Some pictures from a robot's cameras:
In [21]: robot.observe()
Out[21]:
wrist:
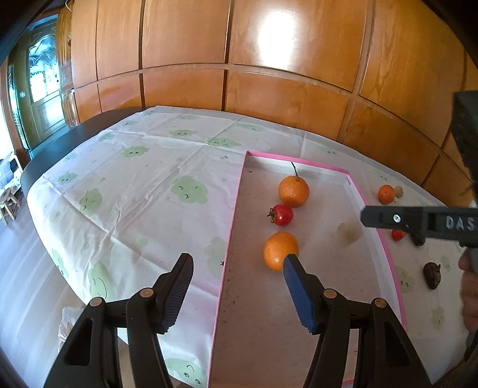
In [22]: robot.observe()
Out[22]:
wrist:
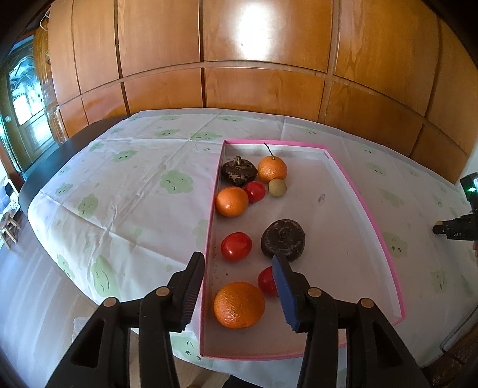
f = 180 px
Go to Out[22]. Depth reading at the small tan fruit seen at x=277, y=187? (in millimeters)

223 millimeters.

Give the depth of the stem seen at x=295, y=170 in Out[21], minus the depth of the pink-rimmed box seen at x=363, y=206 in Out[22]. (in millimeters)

91 millimeters.

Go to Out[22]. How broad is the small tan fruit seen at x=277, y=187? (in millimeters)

24 millimeters.

